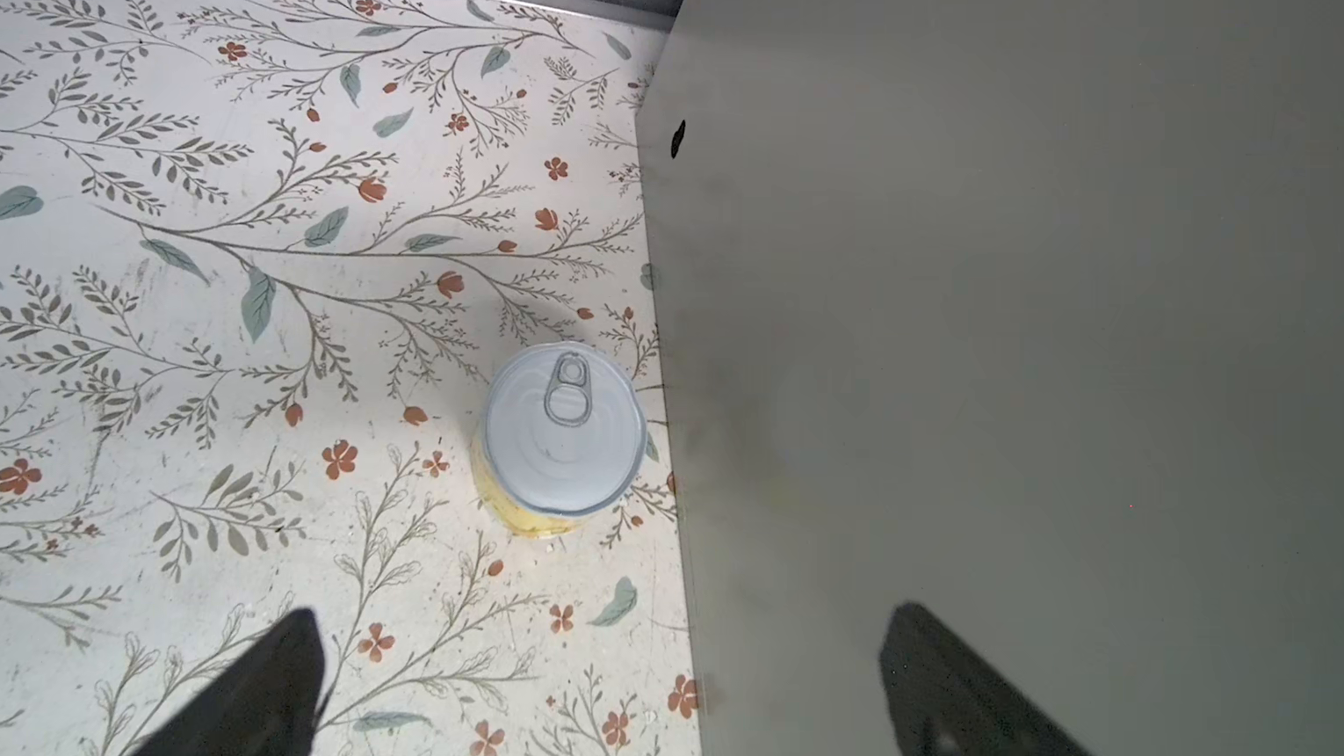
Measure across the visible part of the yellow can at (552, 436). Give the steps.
Physical size ≈ 7.3 cm
Edge pixels: (496, 376), (614, 501)
Size in pixels = sqrt((614 - 496)^2 + (501 - 376)^2) = 172 px
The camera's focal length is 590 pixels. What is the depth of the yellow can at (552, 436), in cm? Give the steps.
Distance from the camera = focal length * physical size / size in pixels = 590 * 7.3 / 172 = 25.0 cm
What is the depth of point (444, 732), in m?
0.25
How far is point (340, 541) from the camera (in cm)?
27.5
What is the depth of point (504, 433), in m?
0.26
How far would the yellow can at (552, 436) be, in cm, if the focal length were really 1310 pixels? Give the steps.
Distance from the camera = focal length * physical size / size in pixels = 1310 * 7.3 / 172 = 55.6 cm
